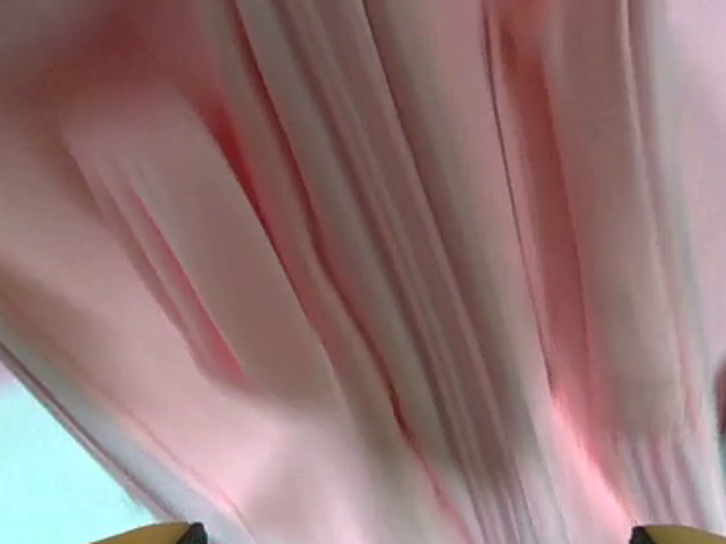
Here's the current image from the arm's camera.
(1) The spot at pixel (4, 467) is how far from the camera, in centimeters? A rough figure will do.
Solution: 16cm or so.
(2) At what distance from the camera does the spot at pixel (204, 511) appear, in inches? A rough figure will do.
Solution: Somewhere near 6in.
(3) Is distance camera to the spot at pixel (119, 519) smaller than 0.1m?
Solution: no
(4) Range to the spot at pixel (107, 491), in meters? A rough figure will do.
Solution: Its depth is about 0.17m.
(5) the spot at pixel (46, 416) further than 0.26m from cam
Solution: no
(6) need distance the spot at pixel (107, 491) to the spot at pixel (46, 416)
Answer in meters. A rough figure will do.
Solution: I'd say 0.02m.
